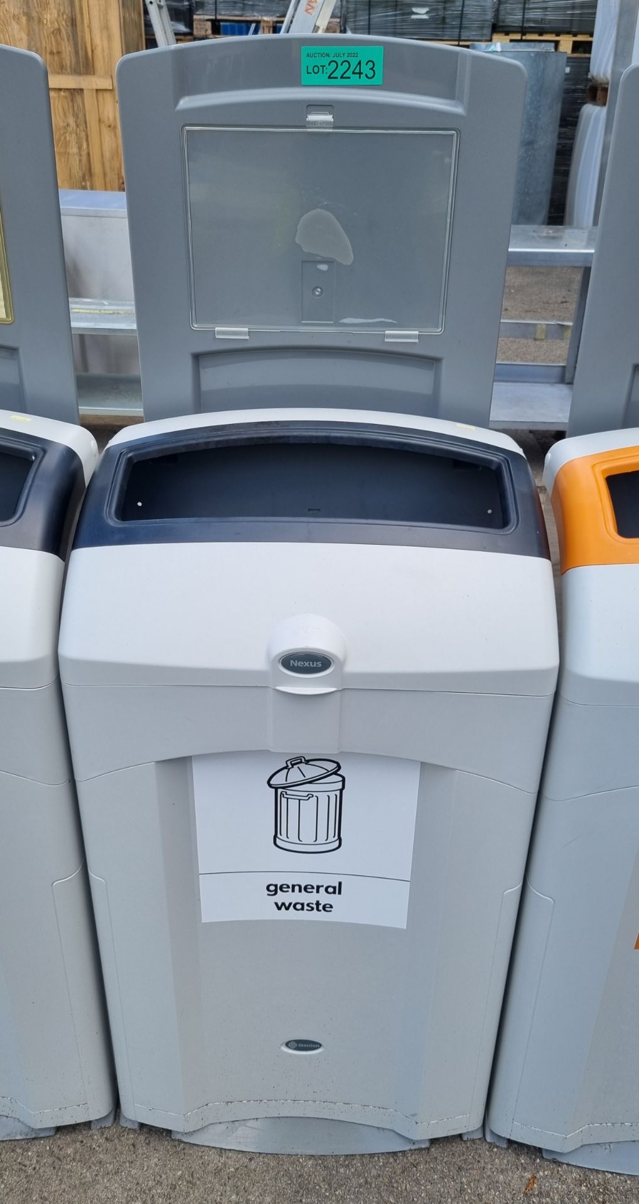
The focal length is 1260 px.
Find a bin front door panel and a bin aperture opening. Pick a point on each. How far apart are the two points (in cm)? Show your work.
Bin front door panel: pixel (304, 960), depth ≈ 147.6 cm
Bin aperture opening: pixel (314, 485), depth ≈ 151.5 cm
Difference across the image ≈ 56.1 cm
Depth difference = 151.5 - 147.6 = 3.9 cm
Total distance = √(difference across the image² + depth difference²) = √(56.1² + 3.9²) = 56.2 cm
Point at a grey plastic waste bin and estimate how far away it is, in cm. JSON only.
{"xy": [356, 740], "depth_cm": 130.2}
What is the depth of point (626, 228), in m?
1.36
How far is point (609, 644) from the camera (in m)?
1.27
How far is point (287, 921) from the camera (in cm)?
144.5
